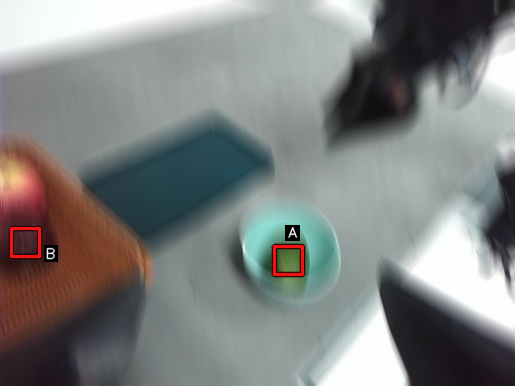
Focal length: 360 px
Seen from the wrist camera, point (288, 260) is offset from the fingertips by 28 millimeters right.
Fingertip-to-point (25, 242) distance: 364 millimeters.
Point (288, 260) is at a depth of 429 millimeters.
